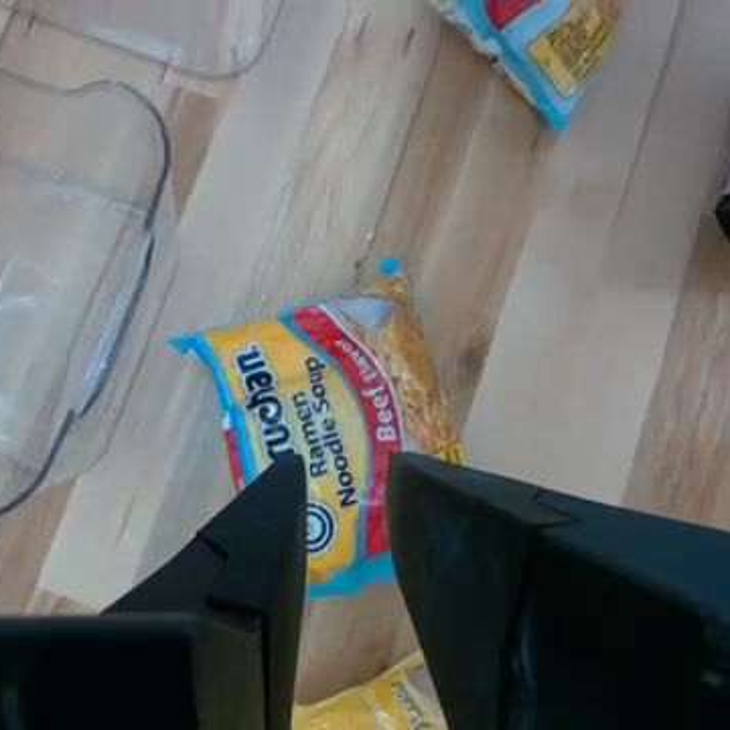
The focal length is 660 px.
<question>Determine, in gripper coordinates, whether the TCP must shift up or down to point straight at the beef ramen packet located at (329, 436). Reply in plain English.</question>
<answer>In gripper coordinates, pointing straight at the beef ramen packet located at (329, 436) requires the gripper to move down.</answer>
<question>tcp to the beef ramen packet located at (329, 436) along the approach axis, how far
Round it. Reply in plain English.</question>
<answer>Along the tool axis, the beef ramen packet located at (329, 436) sits beyond the tool tip by 17cm.</answer>
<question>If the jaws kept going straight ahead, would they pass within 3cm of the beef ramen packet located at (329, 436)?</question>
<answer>Nope</answer>
